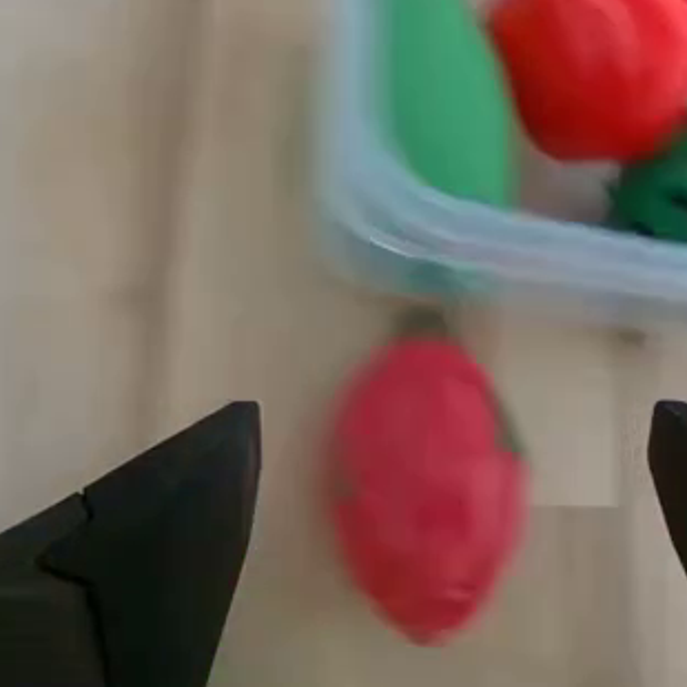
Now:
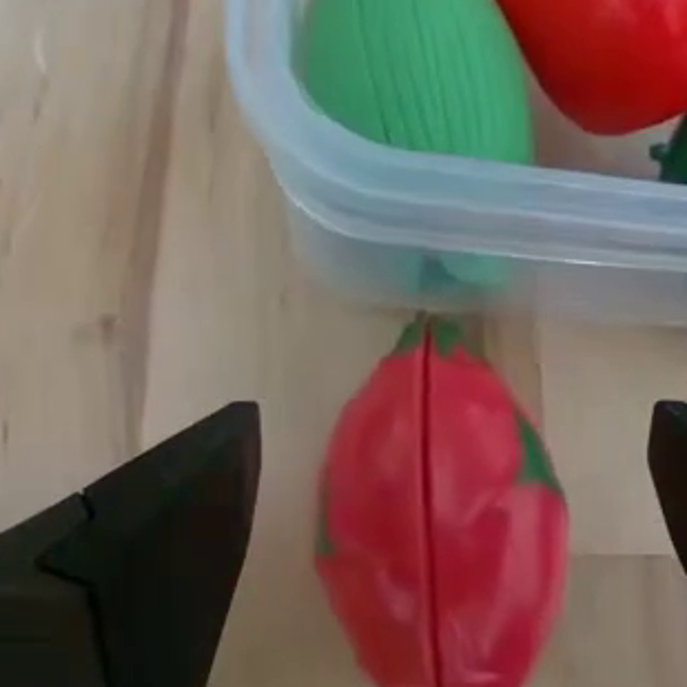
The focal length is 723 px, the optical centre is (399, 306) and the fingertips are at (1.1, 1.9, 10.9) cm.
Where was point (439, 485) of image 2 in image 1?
[430, 451]
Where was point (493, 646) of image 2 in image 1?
[466, 572]
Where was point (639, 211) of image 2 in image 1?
[610, 256]
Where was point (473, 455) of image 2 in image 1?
[457, 430]
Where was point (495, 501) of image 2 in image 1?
[474, 467]
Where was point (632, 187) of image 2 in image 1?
[607, 235]
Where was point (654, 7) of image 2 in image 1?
[621, 74]
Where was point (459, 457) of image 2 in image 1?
[448, 430]
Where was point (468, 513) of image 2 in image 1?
[453, 474]
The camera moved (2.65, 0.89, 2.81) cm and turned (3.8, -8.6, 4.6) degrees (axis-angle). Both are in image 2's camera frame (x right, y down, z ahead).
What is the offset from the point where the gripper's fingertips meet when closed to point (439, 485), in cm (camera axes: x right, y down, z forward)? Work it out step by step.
In image 1: (430, 451)
Lens distortion: small
Without the rotation = (430, 451) rotated by (-3.8, 8.6, -4.6) degrees = (556, 497)
Parallax in x = 556 - 439 = 117 px
Pixels from centre = 556 - 399 = 157 px
Depth = (focal length · move right - pixels from centre · move ahead) / parallax = (723 · 2.65 - 157 · 2.81) / 117 = (1915.95 - 441.17) / 117 = 1474.78 / 117 = 12.6 cm
Right of the camera = (x - centre x) · depth / focal length = (439 - 399) · 12.6 / 723 = 0.7 cm
Down from the camera = (y - centre y) · depth / focal length = (485 - 306) · 12.6 / 723 = 3.1 cm
From the fingertips = (right, down, depth) - fingertips = (0.7, 3.1, 12.6) - (1.1, 1.9, 10.9) = (-0.4, 1.2, 1.7) cm
Between the fingers? maybe
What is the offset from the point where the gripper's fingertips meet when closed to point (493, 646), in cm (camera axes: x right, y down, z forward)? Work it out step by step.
In image 1: (466, 572)
Lens distortion: small
Without the rotation = (466, 572) rotated by (-3.8, 8.6, -4.6) degrees = (606, 625)
Parallax in x = 606 - 493 = 113 px
Pixels from centre = 606 - 399 = 207 px
Depth = (focal length · move right - pixels from centre · move ahead) / parallax = (723 · 2.65 - 207 · 2.81) / 113 = (1915.95 - 581.67) / 113 = 1334.28 / 113 = 11.8 cm
Right of the camera = (x - centre x) · depth / focal length = (493 - 399) · 11.8 / 723 = 1.5 cm
Down from the camera = (y - centre y) · depth / focal length = (646 - 306) · 11.8 / 723 = 5.5 cm
From the fingertips = (right, down, depth) - fingertips = (1.5, 5.5, 11.8) - (1.1, 1.9, 10.9) = (0.4, 3.6, 0.9) cm
Between the fingers? no
